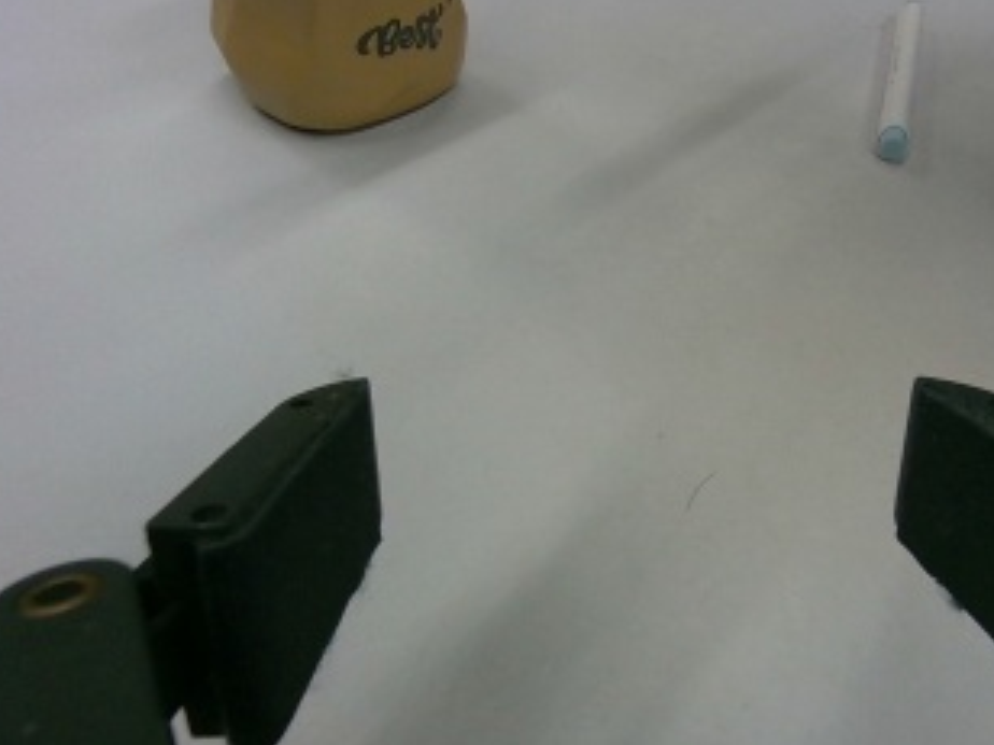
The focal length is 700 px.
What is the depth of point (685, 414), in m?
0.19
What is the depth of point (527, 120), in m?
0.26
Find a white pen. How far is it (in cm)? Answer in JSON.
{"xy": [895, 133], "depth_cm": 27.8}
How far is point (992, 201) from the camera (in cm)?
27.8
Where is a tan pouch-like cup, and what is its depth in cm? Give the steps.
Position in the image: (343, 49)
Edge pixels: (224, 56), (463, 56)
Size in pixels = 463 − 224 = 239 px
Actual size ≈ 7.9 cm
Distance = focal length × actual size / size in pixels = 700 × 7.9 / 239 = 23.1 cm
